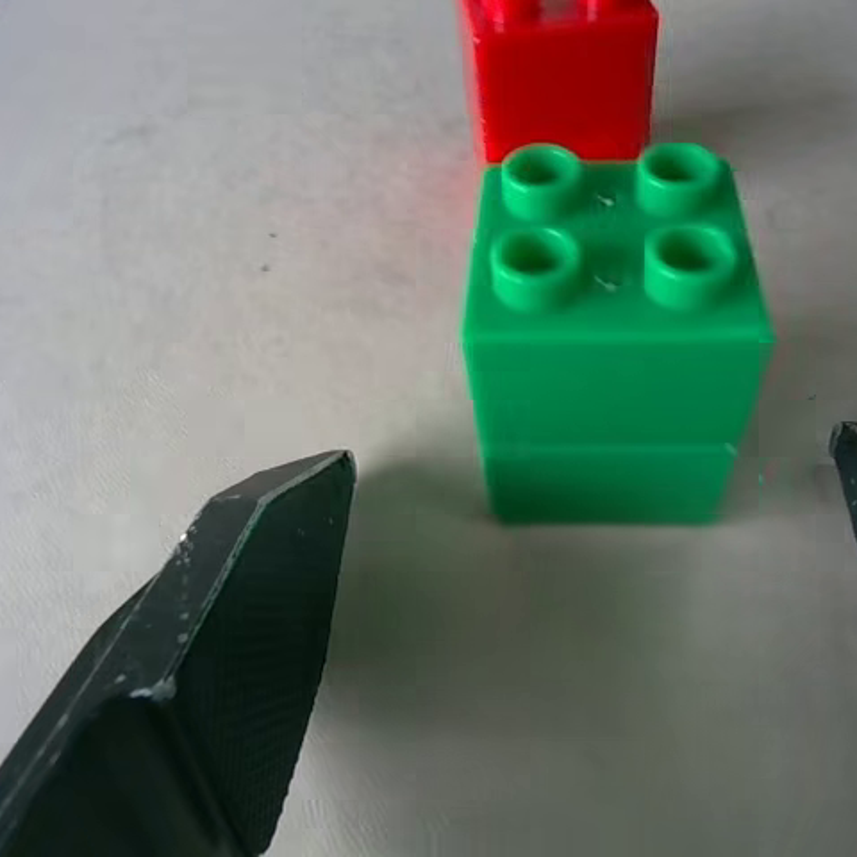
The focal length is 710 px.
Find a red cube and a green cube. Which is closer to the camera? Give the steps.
Red cube: pixel (563, 74), depth ≈ 11.7 cm
Green cube: pixel (613, 356), depth ≈ 7.3 cm
Compare the depths: 7.3 < 11.7
Answer: green cube
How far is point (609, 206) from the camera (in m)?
0.084
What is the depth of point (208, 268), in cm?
13.1
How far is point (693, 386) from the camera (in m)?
0.076
